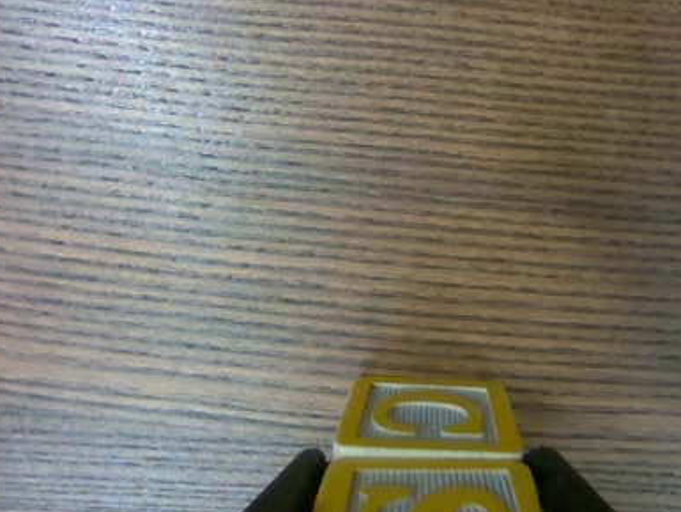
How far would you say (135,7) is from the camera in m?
0.112

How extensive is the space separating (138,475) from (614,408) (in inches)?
3.98

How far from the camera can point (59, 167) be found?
119 millimetres

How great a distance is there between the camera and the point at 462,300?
4.37 inches

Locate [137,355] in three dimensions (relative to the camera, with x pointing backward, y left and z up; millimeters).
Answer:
(-123, 40, -20)

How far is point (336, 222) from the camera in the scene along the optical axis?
4.43 inches

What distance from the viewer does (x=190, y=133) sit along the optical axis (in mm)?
114

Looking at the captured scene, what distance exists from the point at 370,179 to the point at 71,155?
0.187ft

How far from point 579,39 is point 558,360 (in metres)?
0.061

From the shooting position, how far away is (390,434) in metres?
0.088

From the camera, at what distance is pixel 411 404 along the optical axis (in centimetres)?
9.9

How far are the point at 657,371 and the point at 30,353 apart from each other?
0.127 meters

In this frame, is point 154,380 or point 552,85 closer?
point 552,85

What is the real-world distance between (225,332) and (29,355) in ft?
0.135

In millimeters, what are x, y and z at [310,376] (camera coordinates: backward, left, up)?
(-118, 6, -24)

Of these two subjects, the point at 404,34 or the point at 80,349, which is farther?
the point at 80,349

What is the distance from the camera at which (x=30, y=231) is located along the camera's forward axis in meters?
0.122

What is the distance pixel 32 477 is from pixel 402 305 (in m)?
0.088

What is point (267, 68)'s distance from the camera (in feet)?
0.361

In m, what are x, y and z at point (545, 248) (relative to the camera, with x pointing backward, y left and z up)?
(-0.107, -0.040, 0.001)
